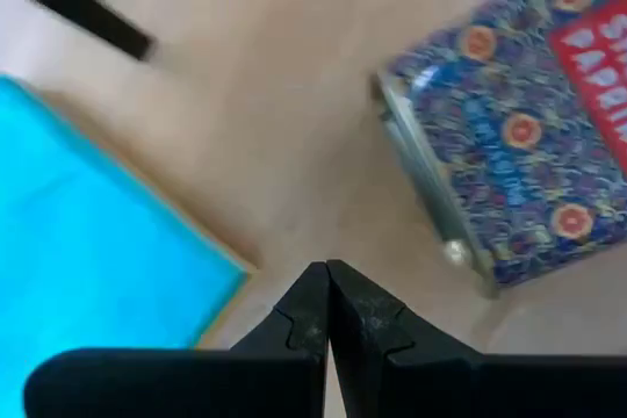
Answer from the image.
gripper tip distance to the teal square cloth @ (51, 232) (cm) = 10.8
